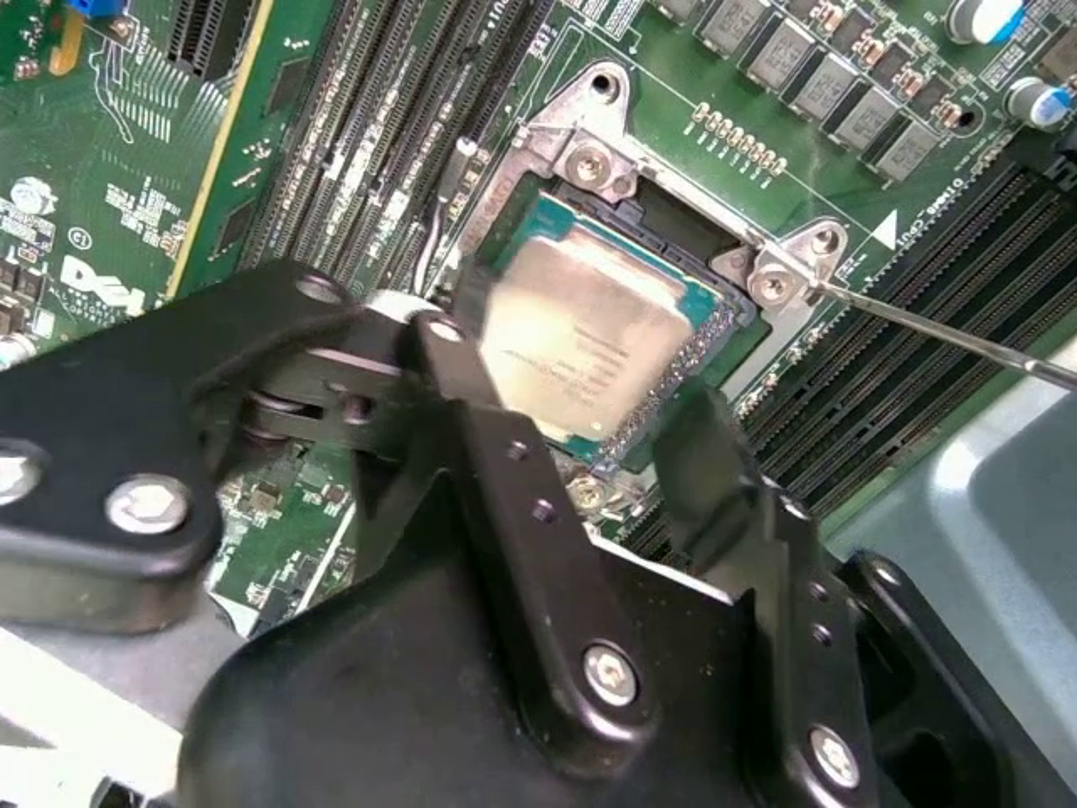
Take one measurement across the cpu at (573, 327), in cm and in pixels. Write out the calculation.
Real size ≈ 4.8 cm
Edges: (494, 280), (673, 388)
Size in the image = √((673 - 494)² + (388 - 280)²) = 209 px
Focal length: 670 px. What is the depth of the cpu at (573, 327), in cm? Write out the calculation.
Depth = focal length · real size / size in the image = 670 · 4.8 / 209 = 15.4 cm
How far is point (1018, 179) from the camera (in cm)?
12.8
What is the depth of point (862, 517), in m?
0.178
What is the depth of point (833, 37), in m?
0.118
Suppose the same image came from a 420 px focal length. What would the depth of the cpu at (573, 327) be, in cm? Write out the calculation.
Depth = focal length · real size / size in the image = 420 · 4.8 / 209 = 9.6 cm
